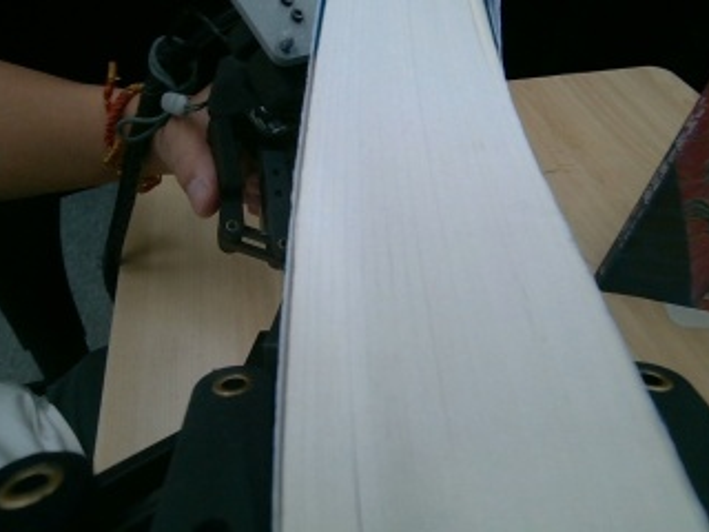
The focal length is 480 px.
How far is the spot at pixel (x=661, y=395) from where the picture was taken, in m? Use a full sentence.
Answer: The distance from the camera to the spot at pixel (x=661, y=395) is 0.072 metres.
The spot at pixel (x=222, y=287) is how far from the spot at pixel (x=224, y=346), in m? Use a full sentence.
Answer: Measured point to point, the spot at pixel (x=224, y=346) and the spot at pixel (x=222, y=287) are 0.051 metres apart.
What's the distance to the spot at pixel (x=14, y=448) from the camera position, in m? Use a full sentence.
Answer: The estimated depth of the spot at pixel (x=14, y=448) from the camera is 0.316 metres.
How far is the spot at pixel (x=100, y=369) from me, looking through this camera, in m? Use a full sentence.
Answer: From the look of it, the spot at pixel (x=100, y=369) is 0.393 metres from the camera.
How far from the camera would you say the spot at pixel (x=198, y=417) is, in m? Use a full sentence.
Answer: From the look of it, the spot at pixel (x=198, y=417) is 0.070 metres from the camera.
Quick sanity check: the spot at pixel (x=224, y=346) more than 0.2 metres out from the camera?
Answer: yes
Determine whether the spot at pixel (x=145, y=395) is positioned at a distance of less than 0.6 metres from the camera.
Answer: yes
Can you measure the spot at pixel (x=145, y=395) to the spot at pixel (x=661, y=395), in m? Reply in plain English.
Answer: Straight-line distance, the spot at pixel (x=145, y=395) to the spot at pixel (x=661, y=395): 0.293 metres.
